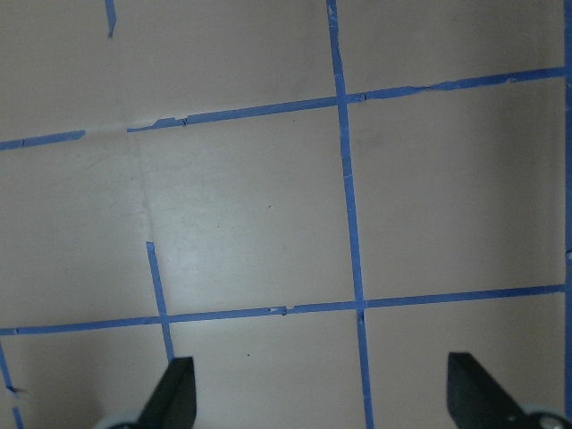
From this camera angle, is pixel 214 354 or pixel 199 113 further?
pixel 214 354

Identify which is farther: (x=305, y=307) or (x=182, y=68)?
(x=305, y=307)

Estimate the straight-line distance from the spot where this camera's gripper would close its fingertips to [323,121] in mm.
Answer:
345

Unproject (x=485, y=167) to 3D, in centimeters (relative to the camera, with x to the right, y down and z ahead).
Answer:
(21.8, -5.2, 45.7)

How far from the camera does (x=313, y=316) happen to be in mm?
509

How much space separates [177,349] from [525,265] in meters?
0.432

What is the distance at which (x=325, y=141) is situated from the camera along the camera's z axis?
468 millimetres

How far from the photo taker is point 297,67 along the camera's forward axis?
0.456 m

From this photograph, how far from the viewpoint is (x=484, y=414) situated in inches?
4.63

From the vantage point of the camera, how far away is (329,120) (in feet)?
1.520

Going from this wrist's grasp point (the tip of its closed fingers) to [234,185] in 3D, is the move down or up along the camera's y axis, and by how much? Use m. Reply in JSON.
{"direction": "up", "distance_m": 0.092}

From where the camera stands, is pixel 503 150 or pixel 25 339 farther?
pixel 25 339

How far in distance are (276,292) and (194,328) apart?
0.384 feet

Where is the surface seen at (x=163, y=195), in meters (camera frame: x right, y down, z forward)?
(-0.149, -0.023, 0.497)

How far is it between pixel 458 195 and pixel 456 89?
114 millimetres

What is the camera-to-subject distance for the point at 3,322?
0.551 m

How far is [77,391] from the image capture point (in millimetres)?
560

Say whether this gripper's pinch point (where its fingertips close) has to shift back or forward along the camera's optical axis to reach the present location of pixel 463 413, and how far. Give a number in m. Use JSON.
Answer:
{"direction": "back", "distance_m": 0.028}

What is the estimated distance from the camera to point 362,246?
19.17 inches

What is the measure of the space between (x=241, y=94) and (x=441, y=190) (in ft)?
0.818

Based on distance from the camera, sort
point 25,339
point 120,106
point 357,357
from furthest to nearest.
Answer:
1. point 25,339
2. point 357,357
3. point 120,106

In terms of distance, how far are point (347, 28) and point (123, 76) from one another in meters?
0.256

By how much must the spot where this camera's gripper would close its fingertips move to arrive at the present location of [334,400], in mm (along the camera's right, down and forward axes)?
(48, 179, 368)

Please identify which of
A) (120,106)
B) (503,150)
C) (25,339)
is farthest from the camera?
(25,339)

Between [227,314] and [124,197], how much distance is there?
0.189 m

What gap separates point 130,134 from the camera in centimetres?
48.7

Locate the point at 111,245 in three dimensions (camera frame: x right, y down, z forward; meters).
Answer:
(-0.219, 0.038, 0.515)
